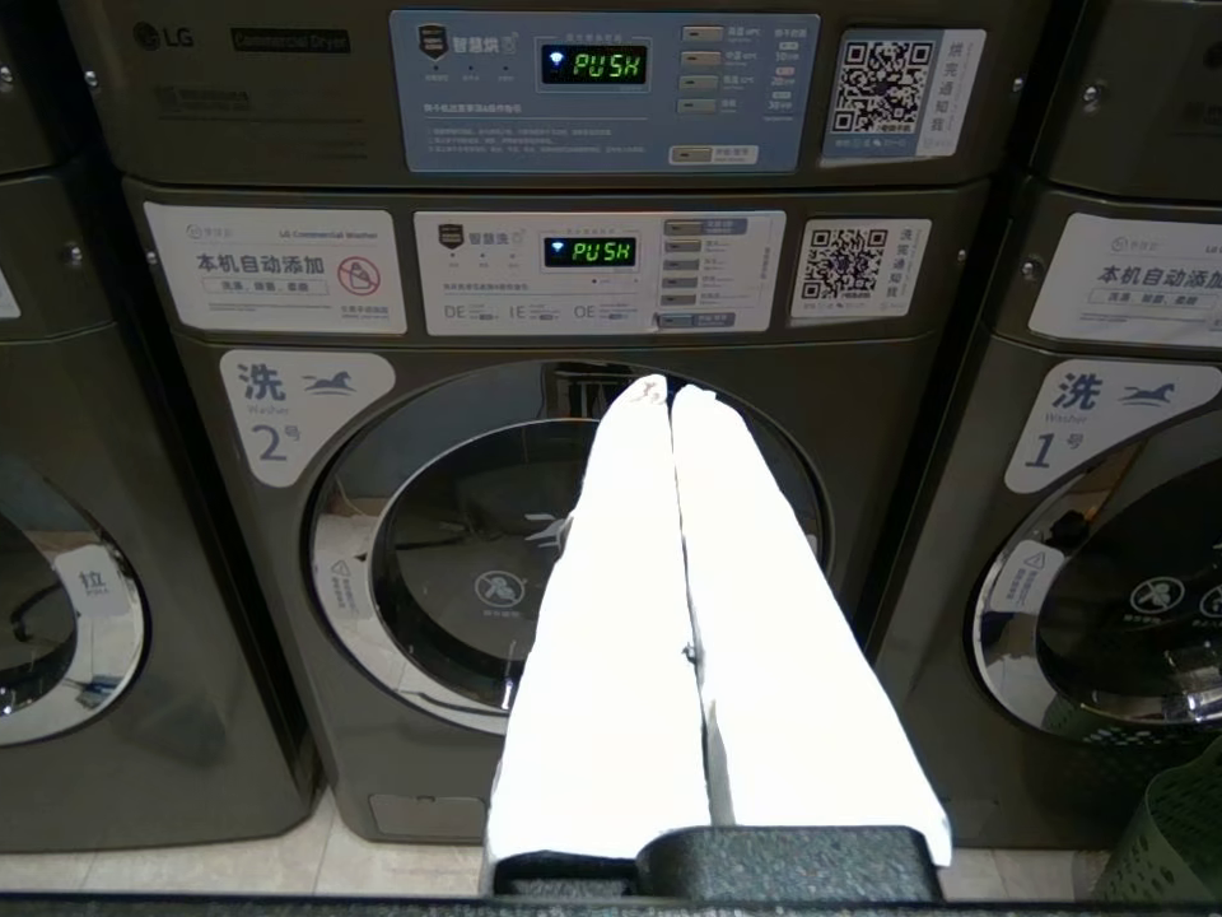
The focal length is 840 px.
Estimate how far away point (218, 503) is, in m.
0.891
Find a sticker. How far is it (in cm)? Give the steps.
Pixel: (278, 269)
Edges: (162, 265), (399, 273)
Span in the image = √((399 - 162)² + (273 - 265)²) = 237 px
Physical span ≈ 18.3 cm
Depth = focal length · physical span / span in the image = 840 · 18.3 / 237 = 64.9 cm
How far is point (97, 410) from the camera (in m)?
0.748
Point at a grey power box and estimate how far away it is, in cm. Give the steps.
Pixel: (509, 93)
Edges: (94, 94), (1018, 94)
Span in the image = 1018 - 94 = 924 px
Physical span ≈ 65.0 cm
Depth = focal length · physical span / span in the image = 840 · 65.0 / 924 = 59.1 cm
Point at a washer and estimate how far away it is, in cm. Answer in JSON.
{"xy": [28, 692], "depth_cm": 96.8}
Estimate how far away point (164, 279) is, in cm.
65.6
